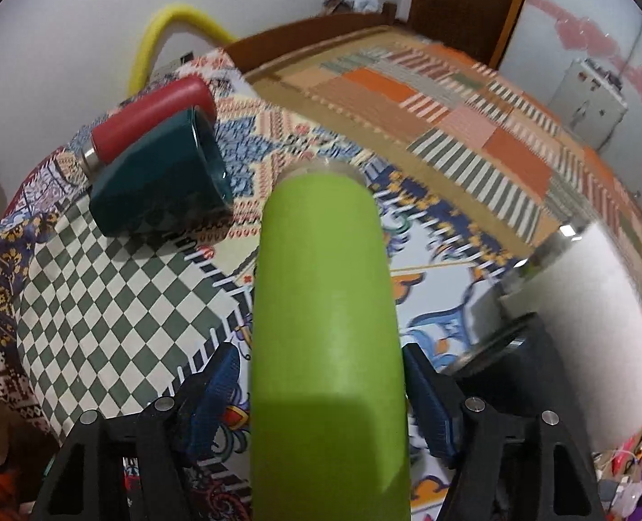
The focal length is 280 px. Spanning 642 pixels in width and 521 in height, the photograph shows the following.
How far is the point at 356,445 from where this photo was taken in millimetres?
68

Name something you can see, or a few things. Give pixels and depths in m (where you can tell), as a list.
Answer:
- patterned cloth (111, 296): 0.151 m
- white cup (597, 337)
- green cup (325, 341): 0.085 m

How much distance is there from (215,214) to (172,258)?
0.042m

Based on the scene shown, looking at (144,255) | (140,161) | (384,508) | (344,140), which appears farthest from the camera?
(344,140)

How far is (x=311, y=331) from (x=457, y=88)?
85.3 centimetres

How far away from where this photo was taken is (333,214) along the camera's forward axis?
4.34 inches

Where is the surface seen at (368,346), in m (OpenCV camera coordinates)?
(0.016, 0.028, 0.088)

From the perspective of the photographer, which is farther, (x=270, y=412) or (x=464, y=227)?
(x=464, y=227)

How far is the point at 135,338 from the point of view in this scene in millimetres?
140

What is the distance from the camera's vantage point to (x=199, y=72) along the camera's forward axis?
469 millimetres

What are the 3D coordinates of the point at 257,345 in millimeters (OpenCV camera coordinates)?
(-22, 29, 93)

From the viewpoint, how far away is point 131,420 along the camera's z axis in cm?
6.2

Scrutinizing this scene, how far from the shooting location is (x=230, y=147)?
217 mm

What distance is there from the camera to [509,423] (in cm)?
6.0

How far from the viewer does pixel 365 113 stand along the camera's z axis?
53.1 cm

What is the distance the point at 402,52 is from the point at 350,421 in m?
1.028

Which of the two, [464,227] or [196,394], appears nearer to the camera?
[196,394]

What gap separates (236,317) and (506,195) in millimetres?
531
